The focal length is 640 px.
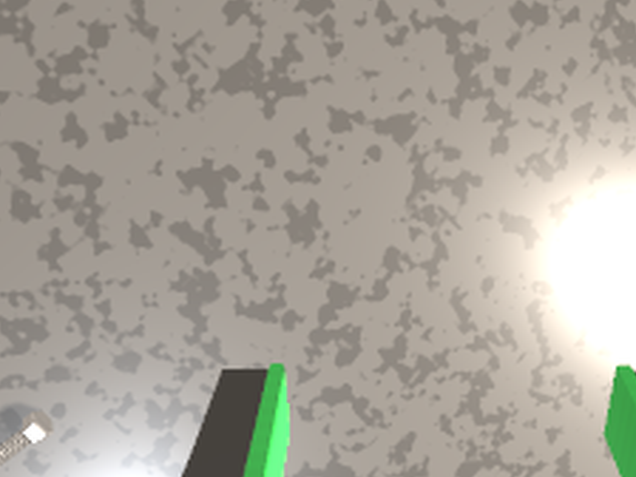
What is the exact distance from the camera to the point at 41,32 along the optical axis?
17.7 cm

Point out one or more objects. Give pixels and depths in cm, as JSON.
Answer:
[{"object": "bolt", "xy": [18, 441], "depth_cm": 19.9}]

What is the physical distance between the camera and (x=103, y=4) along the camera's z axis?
177 millimetres

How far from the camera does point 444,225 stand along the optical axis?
20.9 cm

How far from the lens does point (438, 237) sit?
209 millimetres

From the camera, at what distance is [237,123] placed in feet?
0.625
